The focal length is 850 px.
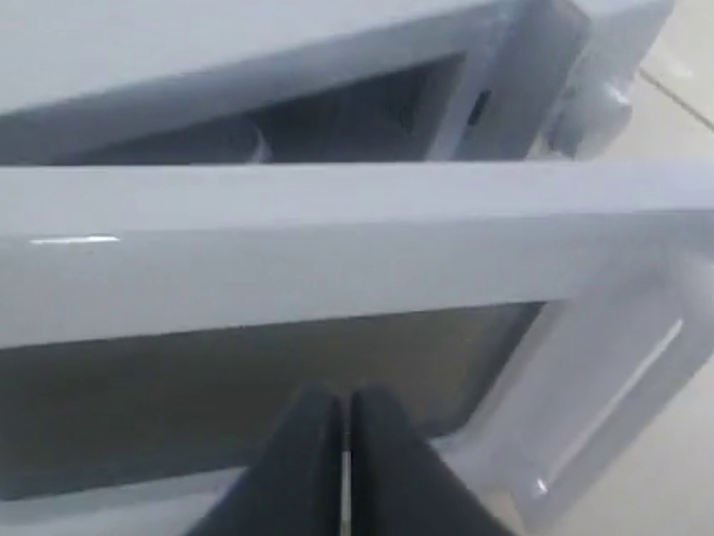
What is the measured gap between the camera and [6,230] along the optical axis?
0.793 ft

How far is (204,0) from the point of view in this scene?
35.0 centimetres

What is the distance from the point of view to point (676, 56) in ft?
3.137

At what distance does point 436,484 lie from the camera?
8.7 centimetres

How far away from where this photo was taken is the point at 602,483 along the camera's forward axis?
548 mm

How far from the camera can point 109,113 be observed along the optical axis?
304 millimetres

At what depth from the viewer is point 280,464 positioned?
94 millimetres

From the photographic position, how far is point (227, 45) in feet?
1.094
